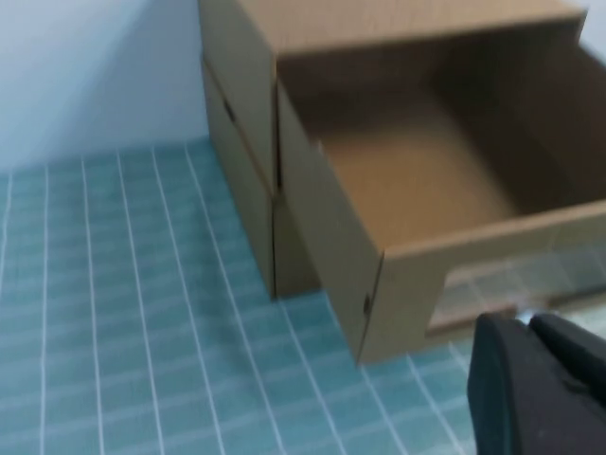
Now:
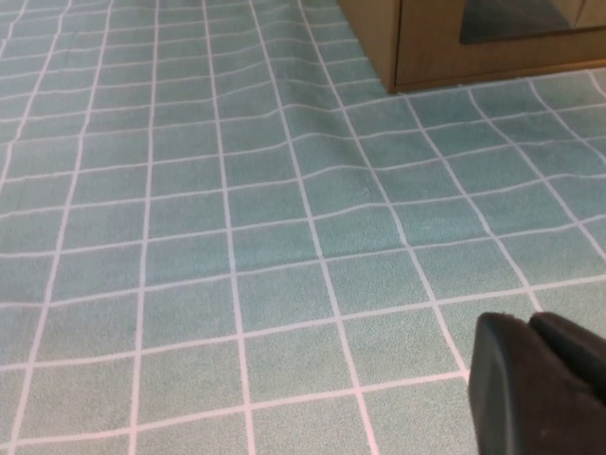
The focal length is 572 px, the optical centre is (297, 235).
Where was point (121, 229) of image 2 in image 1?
out of view
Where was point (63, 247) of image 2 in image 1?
out of view
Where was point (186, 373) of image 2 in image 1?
out of view
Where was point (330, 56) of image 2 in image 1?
[229, 264]
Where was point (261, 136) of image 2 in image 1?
[180, 356]
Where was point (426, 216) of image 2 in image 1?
[295, 429]
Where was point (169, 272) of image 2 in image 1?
out of view
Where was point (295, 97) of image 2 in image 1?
[204, 311]
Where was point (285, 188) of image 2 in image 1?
[199, 408]
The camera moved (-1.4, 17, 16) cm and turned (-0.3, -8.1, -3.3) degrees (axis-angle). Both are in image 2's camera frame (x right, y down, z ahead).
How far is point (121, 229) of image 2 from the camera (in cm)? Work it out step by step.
In image 1: out of view, so can't triangulate
Depth by eye ≈ 31.9 cm
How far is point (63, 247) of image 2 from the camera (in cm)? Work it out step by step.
In image 1: out of view, so can't triangulate
Depth by eye ≈ 31.0 cm
